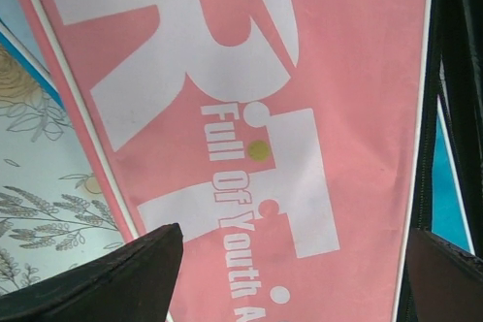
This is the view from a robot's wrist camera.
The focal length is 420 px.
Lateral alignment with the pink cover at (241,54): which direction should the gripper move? Left.
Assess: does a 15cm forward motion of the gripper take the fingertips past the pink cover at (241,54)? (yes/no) Yes.
